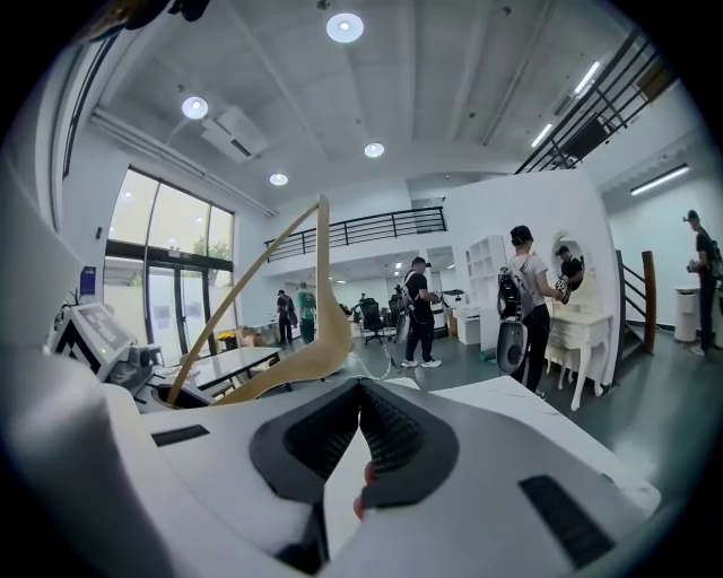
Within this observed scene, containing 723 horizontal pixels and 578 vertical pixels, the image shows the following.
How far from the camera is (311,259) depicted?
503.4 centimetres

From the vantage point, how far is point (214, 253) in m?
3.65

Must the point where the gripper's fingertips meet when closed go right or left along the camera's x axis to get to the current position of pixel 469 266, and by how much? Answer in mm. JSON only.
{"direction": "right", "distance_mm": 2168}

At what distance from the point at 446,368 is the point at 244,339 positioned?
4.53 metres

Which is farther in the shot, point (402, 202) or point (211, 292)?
point (402, 202)

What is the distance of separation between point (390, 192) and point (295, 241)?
3407 mm

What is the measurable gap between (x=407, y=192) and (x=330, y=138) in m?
2.78

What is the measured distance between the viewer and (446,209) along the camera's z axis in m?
4.10

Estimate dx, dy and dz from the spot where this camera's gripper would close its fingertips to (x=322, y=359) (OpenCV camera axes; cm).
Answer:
(-3.8, 2.6, 8.0)

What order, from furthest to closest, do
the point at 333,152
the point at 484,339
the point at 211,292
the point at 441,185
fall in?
the point at 441,185
the point at 333,152
the point at 211,292
the point at 484,339

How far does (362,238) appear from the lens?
4861 millimetres

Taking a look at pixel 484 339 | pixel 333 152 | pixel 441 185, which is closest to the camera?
pixel 484 339

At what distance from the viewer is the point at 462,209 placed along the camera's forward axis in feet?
10.81

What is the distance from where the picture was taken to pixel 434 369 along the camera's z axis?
7.459ft

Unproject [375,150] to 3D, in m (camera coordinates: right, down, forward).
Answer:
(0.357, -3.615, 3.621)

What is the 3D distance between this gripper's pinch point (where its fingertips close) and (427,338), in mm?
2667

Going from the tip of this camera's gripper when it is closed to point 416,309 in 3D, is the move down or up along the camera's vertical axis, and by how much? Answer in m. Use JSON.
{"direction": "down", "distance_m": 0.216}

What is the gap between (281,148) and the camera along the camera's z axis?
366.2 centimetres

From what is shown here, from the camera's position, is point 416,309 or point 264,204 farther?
point 264,204

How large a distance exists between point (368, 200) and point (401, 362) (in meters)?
4.58

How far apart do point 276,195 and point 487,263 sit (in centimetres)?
646.8

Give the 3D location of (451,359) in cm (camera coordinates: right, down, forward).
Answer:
(144.8, 110.0, 246.0)

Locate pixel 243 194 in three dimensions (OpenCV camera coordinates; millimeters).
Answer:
(-3513, -2885, 4058)

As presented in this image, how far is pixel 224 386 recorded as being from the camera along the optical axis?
1.29 metres

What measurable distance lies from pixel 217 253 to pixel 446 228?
6.43 m

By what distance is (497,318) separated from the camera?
7.319ft

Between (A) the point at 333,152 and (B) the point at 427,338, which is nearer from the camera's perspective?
(B) the point at 427,338
